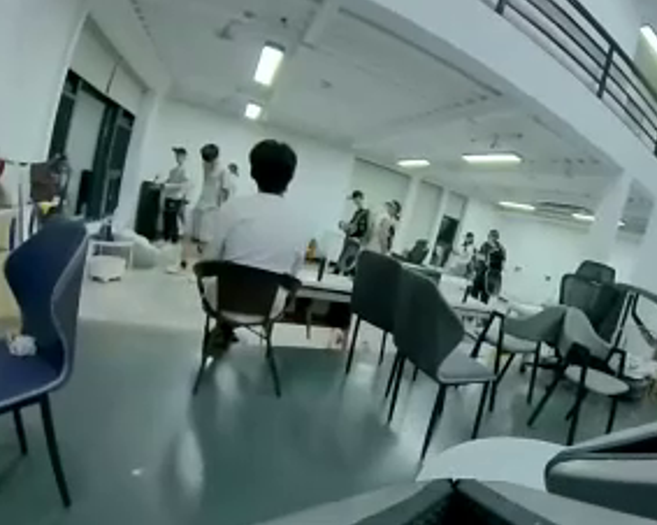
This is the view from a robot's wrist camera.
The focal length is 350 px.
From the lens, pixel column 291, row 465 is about 1326 mm away.
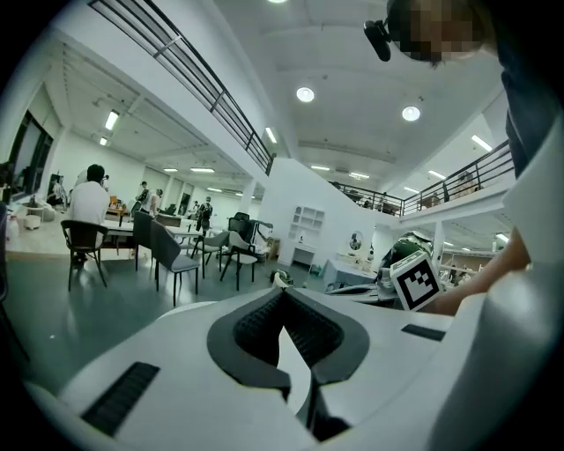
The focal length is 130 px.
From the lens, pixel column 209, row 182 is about 5237 mm away.
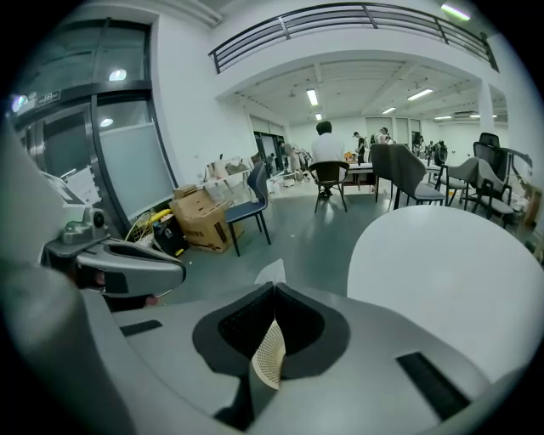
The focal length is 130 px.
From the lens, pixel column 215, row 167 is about 1570 mm away.
